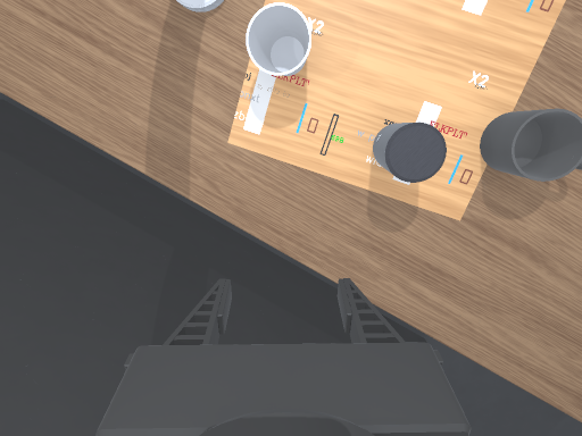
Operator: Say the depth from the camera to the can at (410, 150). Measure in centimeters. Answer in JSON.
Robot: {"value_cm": 38.5}
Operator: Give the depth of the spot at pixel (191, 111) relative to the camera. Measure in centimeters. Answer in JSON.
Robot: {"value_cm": 52.0}
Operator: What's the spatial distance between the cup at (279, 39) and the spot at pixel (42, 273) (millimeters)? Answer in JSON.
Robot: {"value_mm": 592}
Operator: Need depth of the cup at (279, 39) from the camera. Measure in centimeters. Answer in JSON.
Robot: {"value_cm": 47.8}
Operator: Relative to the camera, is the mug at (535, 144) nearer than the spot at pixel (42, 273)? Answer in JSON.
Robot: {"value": true}
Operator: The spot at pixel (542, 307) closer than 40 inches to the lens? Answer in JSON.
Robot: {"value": true}
